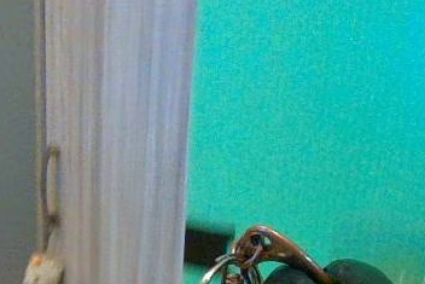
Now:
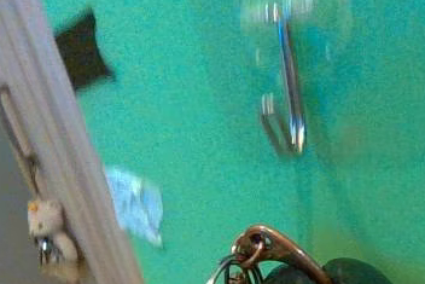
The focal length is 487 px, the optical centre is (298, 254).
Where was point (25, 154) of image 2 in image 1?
[49, 212]
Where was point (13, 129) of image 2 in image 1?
[47, 188]
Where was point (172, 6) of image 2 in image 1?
hidden
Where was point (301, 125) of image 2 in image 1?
out of view
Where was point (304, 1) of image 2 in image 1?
out of view
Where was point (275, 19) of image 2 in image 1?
out of view
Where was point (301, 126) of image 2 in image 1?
out of view
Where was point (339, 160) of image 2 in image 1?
out of view
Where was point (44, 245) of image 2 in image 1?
out of view
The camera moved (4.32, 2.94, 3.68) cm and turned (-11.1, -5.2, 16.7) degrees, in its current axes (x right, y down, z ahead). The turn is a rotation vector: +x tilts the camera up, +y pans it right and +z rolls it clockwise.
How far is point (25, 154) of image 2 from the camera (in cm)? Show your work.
Match in image 1: (49, 212)
Lens distortion: small
Corrected for the turn = (49, 212) rotated by (11.1, 5.2, -16.7) degrees = (82, 186)
Parallax in x = 82 − 25 = 57 px
Pixels from centre = 82 − 298 = -216 px
Depth = (focal length × move right − pixels from centre × move ahead) ÷ parallax = (487 × 4.32 − (-216) × 3.68) ÷ 57 = (2103.84 − (-794.88)) ÷ 57 = 2898.72 ÷ 57 = 50.9 cm
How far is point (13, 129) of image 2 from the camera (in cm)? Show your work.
Match in image 1: (47, 188)
Lens distortion: small
Corrected for the turn = (47, 188) rotated by (11.1, 5.2, -16.7) degrees = (72, 164)
Parallax in x = 72 − 13 = 59 px
Pixels from centre = 72 − 298 = -226 px
Depth = (focal length × move right − pixels from centre × move ahead) ÷ parallax = (487 × 4.32 − (-226) × 3.68) ÷ 59 = (2103.84 − (-831.68)) ÷ 59 = 2935.52 ÷ 59 = 49.8 cm
